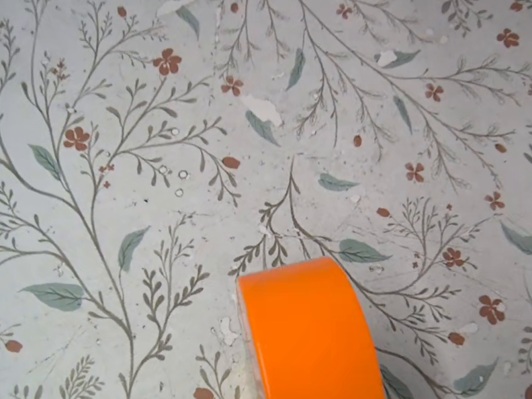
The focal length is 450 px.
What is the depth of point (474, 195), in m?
0.295
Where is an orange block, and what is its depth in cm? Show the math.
Location: (303, 315)
Edge pixels: (259, 382), (376, 355)
Apparent size = sqrt((376 - 259)**2 + (382 - 355)**2) = 120 px
Real size ~ 3.3 cm
Depth = focal length * real size / apparent size = 450 * 3.3 / 120 = 12.4 cm
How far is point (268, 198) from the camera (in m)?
0.282
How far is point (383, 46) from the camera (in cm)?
32.6
